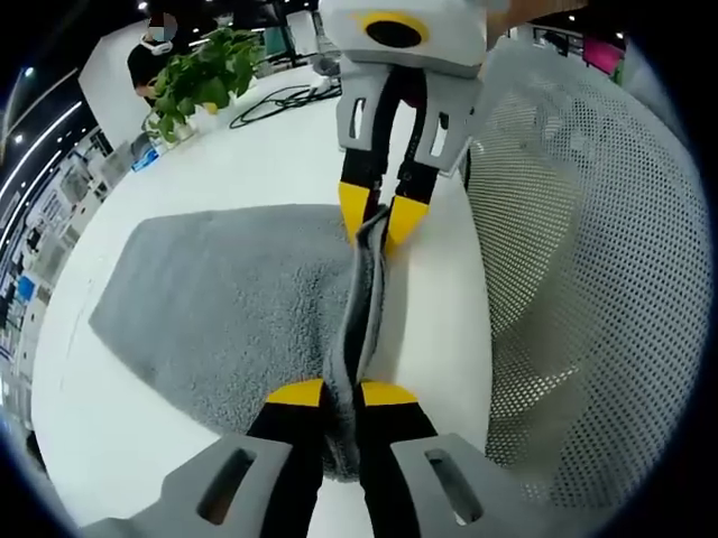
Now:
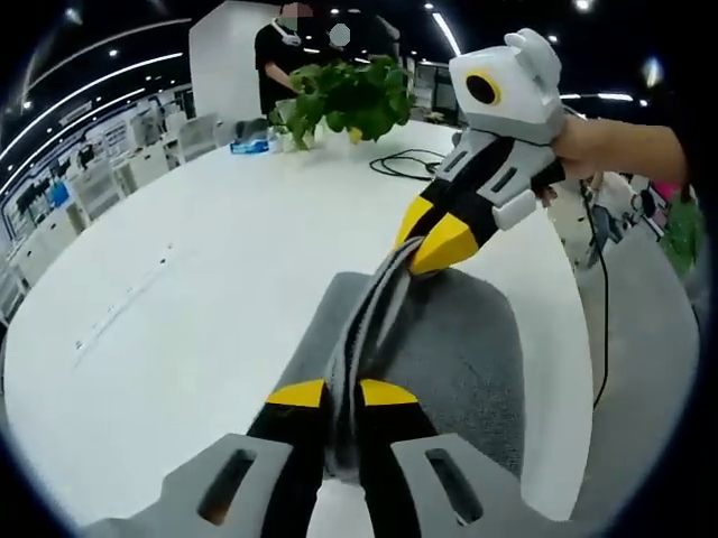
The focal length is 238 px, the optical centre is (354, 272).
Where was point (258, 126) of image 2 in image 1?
[143, 139]
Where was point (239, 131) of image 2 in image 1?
[132, 151]
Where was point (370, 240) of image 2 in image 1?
[199, 189]
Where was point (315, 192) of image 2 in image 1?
[178, 172]
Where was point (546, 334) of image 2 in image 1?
hidden
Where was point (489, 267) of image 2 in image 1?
[302, 159]
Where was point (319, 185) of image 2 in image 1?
[182, 165]
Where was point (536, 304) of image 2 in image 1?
hidden
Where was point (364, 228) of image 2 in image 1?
[199, 182]
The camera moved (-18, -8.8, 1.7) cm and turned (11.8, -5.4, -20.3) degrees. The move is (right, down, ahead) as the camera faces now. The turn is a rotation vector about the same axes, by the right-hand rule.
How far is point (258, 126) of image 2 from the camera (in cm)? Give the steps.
In image 1: (143, 139)
Lens distortion: too large to triangulate
Depth by eye ≈ 62.4 cm
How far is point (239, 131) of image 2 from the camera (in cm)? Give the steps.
In image 1: (132, 151)
Lens distortion: too large to triangulate
Depth by eye ≈ 65.0 cm
